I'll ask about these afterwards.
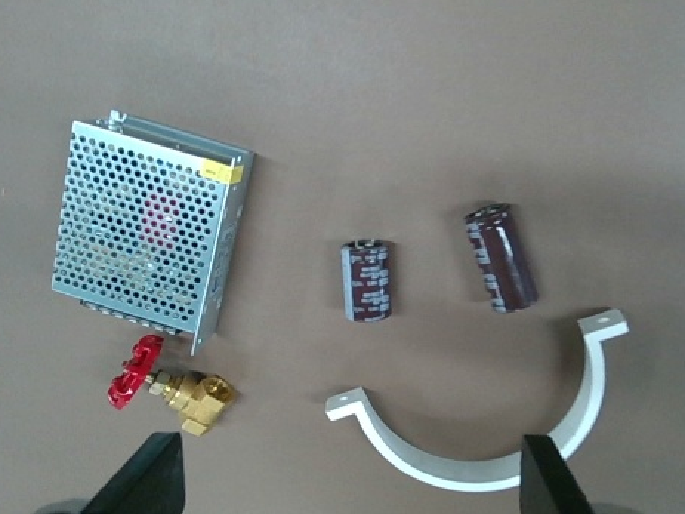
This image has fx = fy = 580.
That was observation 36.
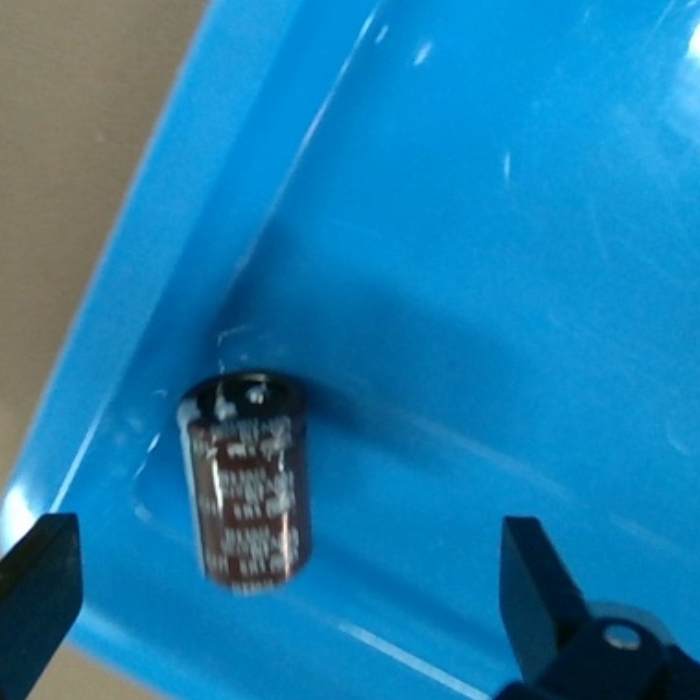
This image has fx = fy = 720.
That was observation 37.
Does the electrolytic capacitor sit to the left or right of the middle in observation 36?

Right

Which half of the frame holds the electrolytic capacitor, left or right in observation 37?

Left

